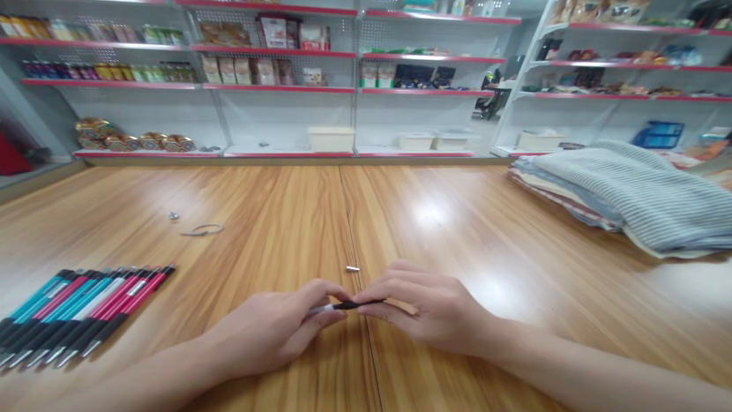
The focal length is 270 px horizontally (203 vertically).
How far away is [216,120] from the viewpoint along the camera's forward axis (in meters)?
2.633

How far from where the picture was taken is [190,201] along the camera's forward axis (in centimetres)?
50.5

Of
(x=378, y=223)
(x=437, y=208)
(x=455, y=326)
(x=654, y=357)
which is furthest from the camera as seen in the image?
(x=437, y=208)

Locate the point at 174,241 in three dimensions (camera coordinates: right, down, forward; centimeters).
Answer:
(-27.5, 6.8, 38.2)

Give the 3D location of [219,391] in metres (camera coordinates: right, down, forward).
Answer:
(-0.116, 0.194, 0.192)

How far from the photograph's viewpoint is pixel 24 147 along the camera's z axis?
2498 millimetres

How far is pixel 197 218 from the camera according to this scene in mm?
446

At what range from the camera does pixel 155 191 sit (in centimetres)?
54.5

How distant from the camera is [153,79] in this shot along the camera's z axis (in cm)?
220.6

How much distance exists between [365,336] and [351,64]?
2.650 m

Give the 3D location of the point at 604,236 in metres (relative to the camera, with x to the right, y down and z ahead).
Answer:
(0.386, 0.067, 0.446)

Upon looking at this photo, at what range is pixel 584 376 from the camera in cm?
17.9

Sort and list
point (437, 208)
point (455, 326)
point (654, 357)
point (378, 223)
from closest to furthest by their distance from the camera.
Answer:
1. point (455, 326)
2. point (654, 357)
3. point (378, 223)
4. point (437, 208)

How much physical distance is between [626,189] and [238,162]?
813 mm

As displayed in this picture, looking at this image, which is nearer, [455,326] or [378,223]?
[455,326]

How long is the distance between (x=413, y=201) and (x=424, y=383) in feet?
1.314

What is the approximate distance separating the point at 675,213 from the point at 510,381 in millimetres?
422

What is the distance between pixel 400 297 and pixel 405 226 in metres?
0.256

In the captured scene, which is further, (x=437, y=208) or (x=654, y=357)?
(x=437, y=208)

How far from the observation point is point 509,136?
10.482ft

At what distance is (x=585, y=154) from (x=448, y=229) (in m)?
0.378

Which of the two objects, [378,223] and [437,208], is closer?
[378,223]

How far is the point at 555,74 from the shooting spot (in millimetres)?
2700
